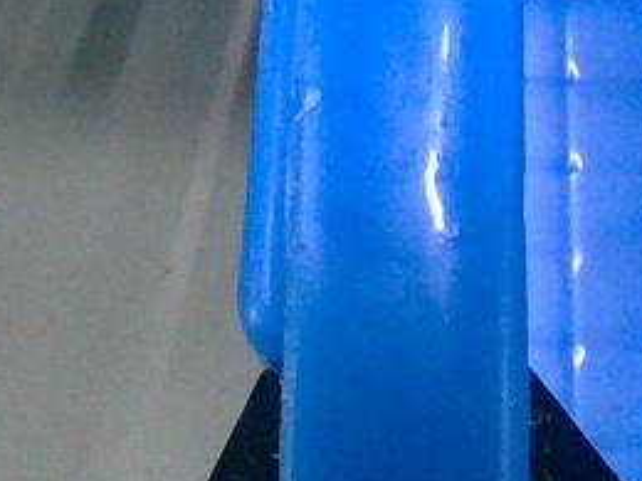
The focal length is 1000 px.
Q: The spot at pixel (x=593, y=297) is how far from the camera in cm?
A: 22.0 centimeters or so.
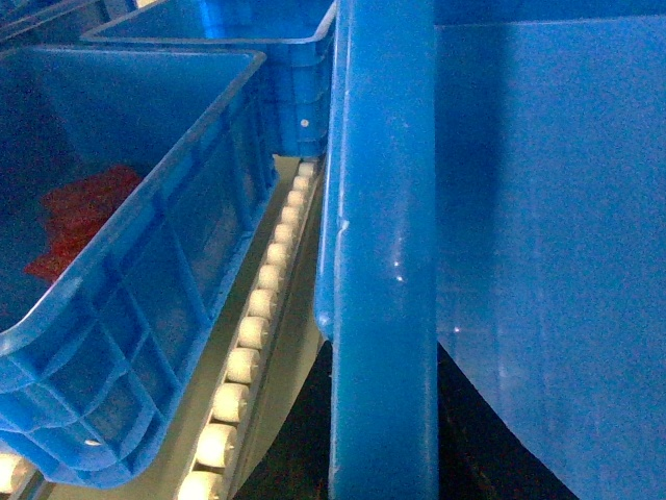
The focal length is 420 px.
Q: The spot at pixel (x=450, y=453) is how far from the camera in cm?
A: 7.3 centimeters or so.
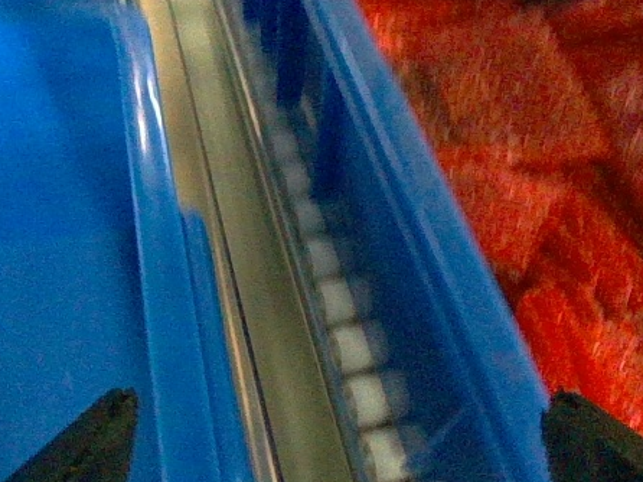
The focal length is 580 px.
Q: The spot at pixel (x=548, y=68) is how far from the camera in cm?
A: 38.9 centimeters or so.
